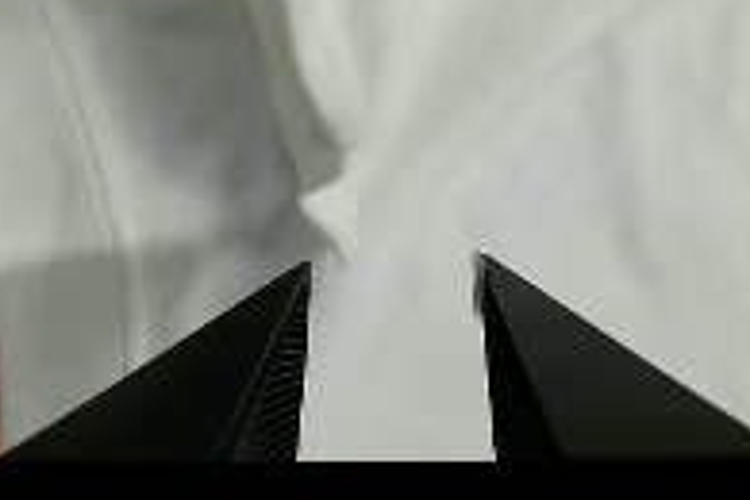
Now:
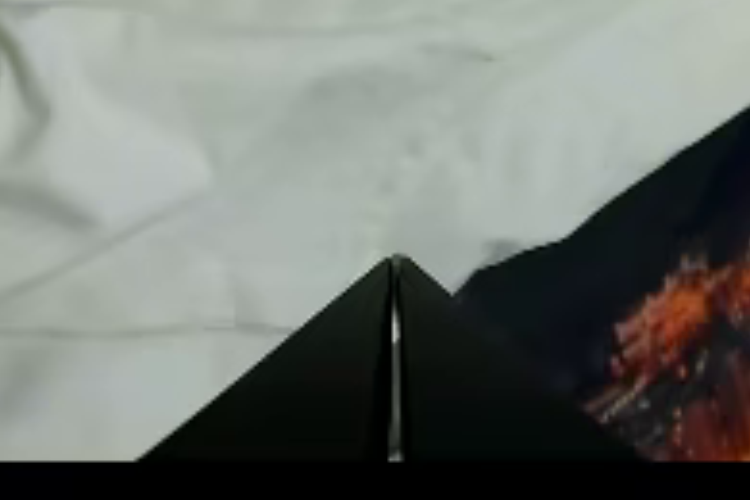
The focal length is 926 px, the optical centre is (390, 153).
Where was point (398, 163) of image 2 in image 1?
[746, 158]
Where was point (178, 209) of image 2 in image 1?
[514, 163]
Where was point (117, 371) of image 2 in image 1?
[391, 347]
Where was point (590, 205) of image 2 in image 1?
out of view
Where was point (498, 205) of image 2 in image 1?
out of view
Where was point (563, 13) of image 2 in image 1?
out of view
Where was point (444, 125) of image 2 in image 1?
out of view
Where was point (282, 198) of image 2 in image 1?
[622, 173]
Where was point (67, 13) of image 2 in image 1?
out of view
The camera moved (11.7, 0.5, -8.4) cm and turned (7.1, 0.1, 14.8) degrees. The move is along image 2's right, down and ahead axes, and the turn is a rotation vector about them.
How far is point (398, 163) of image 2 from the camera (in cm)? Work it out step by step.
In image 1: (746, 158)
Lens distortion: small
With the camera's turn undone = (746, 158) rotated by (-7.1, -0.1, -14.8) degrees = (749, 181)
Parallax in x = 749 - 398 = 351 px
Pixels from centre = 749 - 390 = 359 px
Depth = (focal length × move right - pixels from centre × move ahead) / parallax = (926 × 11.7 - 359 × (-8.4)) / 351 = (10834.2 - (-3015.6)) / 351 = 13849.8 / 351 = 39.5 cm
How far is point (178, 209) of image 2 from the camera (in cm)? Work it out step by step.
In image 1: (514, 163)
Lens distortion: small
With the camera's turn undone = (514, 163) rotated by (-7.1, -0.1, -14.8) degrees = (526, 245)
Parallax in x = 526 - 178 = 348 px
Pixels from centre = 526 - 390 = 136 px
Depth = (focal length × move right - pixels from centre × move ahead) / parallax = (926 × 11.7 - 136 × (-8.4)) / 348 = (10834.2 - (-1142.4)) / 348 = 11976.6 / 348 = 34.4 cm
